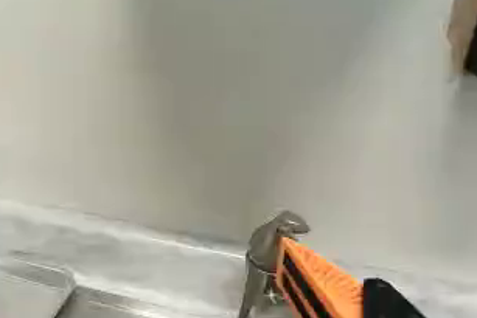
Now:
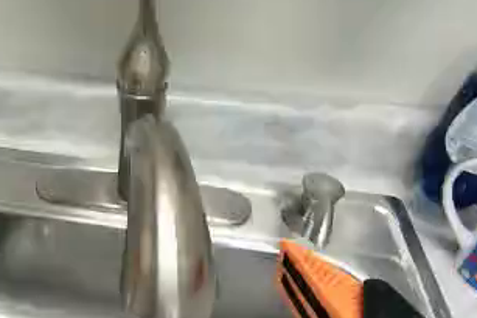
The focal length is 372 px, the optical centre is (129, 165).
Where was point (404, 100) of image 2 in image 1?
out of view
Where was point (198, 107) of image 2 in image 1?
hidden
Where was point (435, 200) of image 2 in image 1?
out of view
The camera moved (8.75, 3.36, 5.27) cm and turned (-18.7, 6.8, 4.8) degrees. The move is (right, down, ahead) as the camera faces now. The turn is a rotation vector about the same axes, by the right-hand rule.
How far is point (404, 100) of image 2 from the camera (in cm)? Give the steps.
Match in image 1: out of view, so can't triangulate
Depth by eye ≈ 41.9 cm
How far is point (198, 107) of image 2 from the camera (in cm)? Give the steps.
Match in image 1: hidden, so can't triangulate
Depth by eye ≈ 45.0 cm
